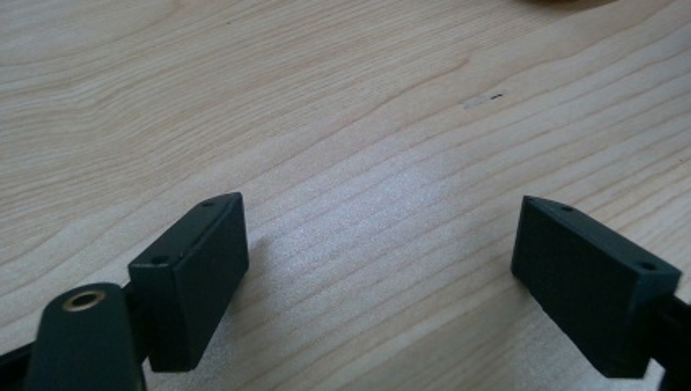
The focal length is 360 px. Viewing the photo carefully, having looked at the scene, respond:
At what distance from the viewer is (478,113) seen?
13.1 centimetres

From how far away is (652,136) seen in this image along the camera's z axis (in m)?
0.13

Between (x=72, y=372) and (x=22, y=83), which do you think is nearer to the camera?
(x=72, y=372)

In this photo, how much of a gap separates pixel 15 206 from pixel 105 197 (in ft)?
0.09

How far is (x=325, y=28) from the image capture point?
0.502 feet

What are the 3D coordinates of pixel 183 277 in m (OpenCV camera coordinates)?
(-0.029, 0.015, 0.063)

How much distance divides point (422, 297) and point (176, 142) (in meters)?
0.10

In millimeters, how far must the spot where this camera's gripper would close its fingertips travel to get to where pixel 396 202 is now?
9

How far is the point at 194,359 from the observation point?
0.07m

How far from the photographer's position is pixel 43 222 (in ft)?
0.36

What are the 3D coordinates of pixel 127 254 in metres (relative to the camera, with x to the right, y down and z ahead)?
(-0.065, 0.018, 0.105)

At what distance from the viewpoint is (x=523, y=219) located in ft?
0.27

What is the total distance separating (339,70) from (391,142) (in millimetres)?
40

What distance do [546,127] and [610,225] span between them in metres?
0.04

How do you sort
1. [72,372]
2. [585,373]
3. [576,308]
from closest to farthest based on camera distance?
[72,372] < [576,308] < [585,373]

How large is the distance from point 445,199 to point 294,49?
0.09 metres

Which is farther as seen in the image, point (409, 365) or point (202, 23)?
point (202, 23)

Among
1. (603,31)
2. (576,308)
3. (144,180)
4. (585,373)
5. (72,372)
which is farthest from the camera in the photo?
(603,31)

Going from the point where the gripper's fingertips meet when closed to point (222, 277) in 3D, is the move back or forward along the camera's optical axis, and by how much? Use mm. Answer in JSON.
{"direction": "back", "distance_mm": 35}

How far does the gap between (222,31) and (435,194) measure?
11.5 cm

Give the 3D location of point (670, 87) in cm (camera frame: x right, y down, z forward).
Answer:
(12.7, -4.2, 13.7)

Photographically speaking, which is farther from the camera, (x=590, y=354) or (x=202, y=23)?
(x=202, y=23)

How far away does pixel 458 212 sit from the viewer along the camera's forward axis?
11.2 centimetres

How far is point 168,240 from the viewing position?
69mm

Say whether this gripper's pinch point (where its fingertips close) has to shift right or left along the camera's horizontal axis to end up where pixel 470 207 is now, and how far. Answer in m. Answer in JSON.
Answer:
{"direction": "right", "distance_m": 0.030}

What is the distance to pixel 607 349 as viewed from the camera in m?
0.06

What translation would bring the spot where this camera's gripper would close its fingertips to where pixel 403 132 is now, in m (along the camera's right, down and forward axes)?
(0.011, -0.030, 0.013)
